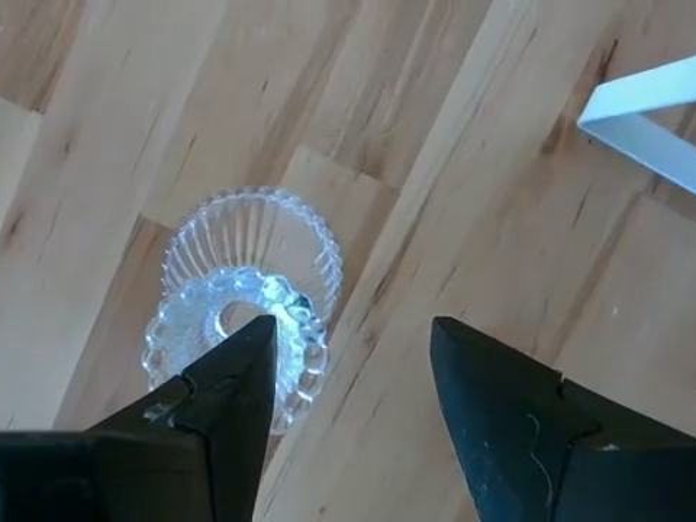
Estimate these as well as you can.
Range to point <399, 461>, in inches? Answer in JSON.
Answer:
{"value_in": 8.1}
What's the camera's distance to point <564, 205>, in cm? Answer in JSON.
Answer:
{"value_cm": 19.8}
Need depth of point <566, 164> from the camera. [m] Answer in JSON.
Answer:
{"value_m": 0.196}
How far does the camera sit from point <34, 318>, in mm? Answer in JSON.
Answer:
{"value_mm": 172}
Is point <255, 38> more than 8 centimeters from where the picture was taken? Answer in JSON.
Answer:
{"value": true}
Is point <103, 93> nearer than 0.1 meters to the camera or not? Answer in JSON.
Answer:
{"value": false}
